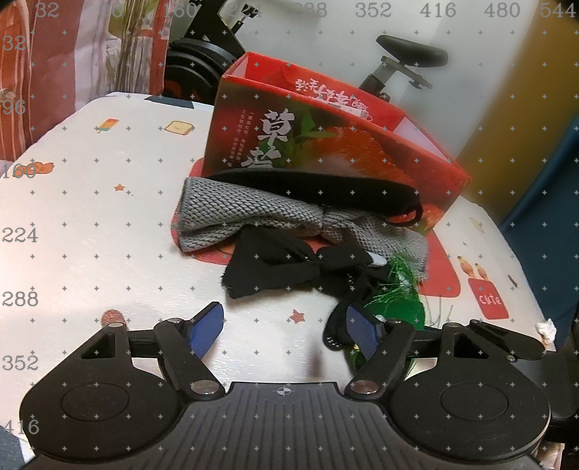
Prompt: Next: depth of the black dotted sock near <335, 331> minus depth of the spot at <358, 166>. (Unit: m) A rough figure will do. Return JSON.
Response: {"value_m": -0.06}

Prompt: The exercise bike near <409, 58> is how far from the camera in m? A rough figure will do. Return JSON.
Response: {"value_m": 0.63}

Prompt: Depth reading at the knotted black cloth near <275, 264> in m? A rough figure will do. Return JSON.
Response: {"value_m": 0.22}

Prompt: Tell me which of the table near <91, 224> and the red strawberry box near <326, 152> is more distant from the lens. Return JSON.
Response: {"value": "red strawberry box"}

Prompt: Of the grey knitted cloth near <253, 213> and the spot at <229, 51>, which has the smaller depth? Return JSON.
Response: {"value": "grey knitted cloth near <253, 213>"}

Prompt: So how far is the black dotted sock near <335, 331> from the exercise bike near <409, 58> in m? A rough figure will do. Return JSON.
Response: {"value_m": 0.84}

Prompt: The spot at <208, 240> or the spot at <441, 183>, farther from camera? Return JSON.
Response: {"value": "spot at <441, 183>"}

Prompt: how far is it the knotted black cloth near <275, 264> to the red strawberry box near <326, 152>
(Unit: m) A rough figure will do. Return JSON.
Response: {"value_m": 0.12}

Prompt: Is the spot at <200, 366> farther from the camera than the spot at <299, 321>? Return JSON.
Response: {"value": false}

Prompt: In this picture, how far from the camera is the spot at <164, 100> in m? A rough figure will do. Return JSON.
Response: {"value_m": 0.42}

